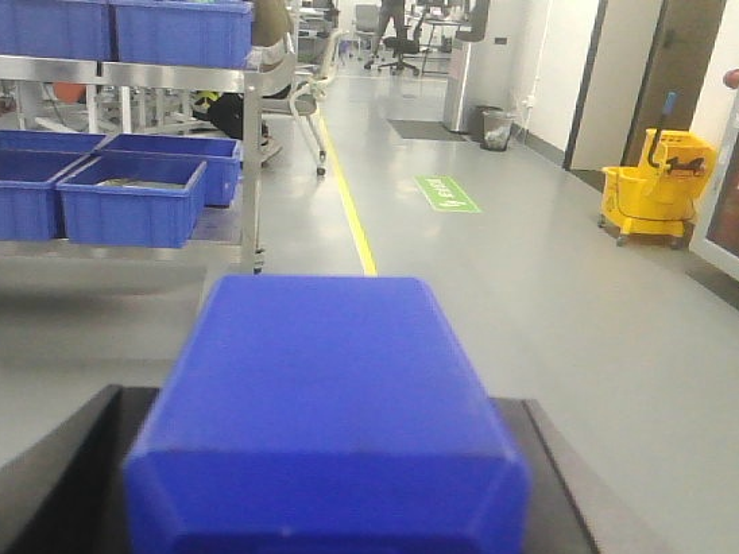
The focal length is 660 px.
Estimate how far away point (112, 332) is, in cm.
213.7
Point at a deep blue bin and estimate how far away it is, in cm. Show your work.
Pixel: (324, 461)
Endpoints: (127, 461), (523, 461)
Apparent size = 523 - 127 = 396 px
True size ~ 4.2 cm
Distance = focal length * true size / apparent size = 660 * 4.2 / 396 = 7.0 cm
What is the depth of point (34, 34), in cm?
152.3
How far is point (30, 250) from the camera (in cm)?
169.8
